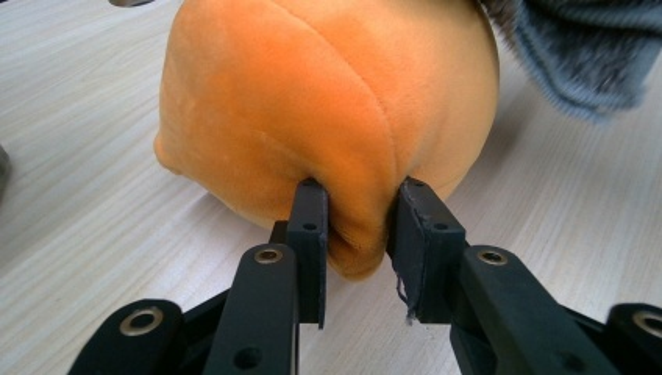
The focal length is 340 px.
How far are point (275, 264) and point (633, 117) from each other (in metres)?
0.251

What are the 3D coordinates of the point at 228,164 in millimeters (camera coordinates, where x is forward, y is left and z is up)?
(101, 30, 7)

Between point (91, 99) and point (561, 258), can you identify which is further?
point (91, 99)

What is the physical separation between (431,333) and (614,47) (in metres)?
0.130

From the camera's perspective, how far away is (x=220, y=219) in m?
0.167

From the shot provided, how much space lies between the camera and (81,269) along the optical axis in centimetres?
15.3

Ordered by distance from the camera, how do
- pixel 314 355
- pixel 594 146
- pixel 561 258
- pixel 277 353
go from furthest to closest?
1. pixel 594 146
2. pixel 561 258
3. pixel 314 355
4. pixel 277 353

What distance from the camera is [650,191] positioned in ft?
0.576

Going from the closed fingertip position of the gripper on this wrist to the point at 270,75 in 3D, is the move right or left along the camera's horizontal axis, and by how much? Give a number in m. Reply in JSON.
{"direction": "left", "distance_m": 0.024}

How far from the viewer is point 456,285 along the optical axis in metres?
0.068

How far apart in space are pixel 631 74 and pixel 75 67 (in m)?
0.323

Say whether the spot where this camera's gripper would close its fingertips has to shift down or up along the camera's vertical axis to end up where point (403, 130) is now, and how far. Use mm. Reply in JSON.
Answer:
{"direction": "up", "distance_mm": 22}

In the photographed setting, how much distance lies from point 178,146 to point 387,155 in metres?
0.070

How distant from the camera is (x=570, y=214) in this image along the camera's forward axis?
16.8 centimetres

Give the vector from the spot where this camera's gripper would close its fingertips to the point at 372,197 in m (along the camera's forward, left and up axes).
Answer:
(-0.024, -0.001, 0.005)

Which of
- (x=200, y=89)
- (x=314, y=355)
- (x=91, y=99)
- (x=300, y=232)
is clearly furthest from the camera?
(x=91, y=99)

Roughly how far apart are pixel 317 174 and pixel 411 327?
0.280 feet

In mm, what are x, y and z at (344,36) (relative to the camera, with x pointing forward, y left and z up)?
(79, -3, 35)

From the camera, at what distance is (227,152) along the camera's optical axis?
3.85 inches

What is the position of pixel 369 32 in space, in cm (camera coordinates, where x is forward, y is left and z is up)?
(8.1, -0.9, 3.7)

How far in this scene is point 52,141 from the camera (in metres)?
0.200

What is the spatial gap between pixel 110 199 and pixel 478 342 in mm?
183

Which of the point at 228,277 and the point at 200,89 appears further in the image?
the point at 228,277

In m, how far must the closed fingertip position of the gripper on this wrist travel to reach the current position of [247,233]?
0.072

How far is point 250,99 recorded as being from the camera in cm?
8.5

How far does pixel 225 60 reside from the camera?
0.085m

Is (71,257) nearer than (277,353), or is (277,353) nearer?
(277,353)
